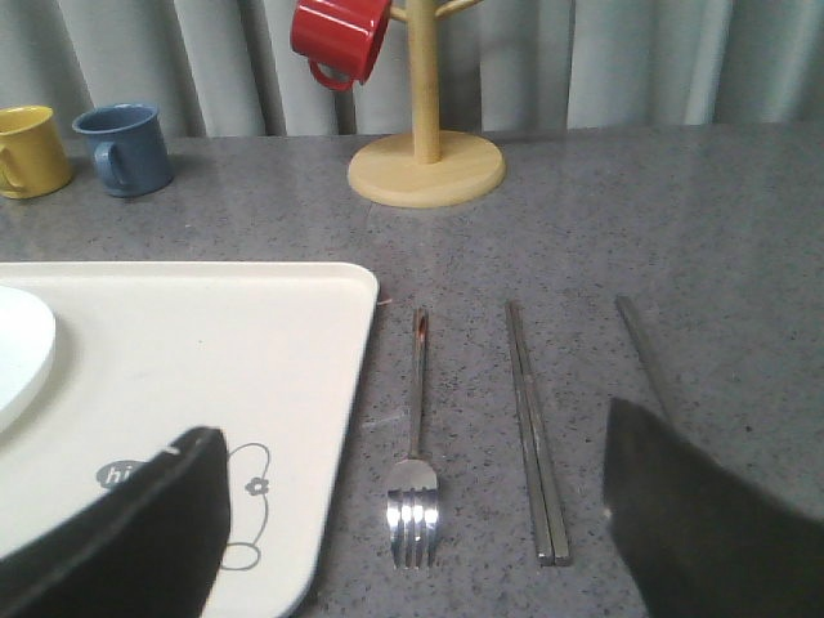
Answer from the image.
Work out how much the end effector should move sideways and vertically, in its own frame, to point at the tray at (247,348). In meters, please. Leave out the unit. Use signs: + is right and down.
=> (-0.107, 0.103)
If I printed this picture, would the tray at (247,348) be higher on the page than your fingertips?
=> yes
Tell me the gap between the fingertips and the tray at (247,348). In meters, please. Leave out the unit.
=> 0.307
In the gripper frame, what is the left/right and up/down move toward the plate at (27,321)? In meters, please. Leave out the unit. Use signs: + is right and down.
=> (-0.255, 0.093)
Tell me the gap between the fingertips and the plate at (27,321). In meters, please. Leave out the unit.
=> 0.395
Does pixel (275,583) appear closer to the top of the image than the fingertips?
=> no
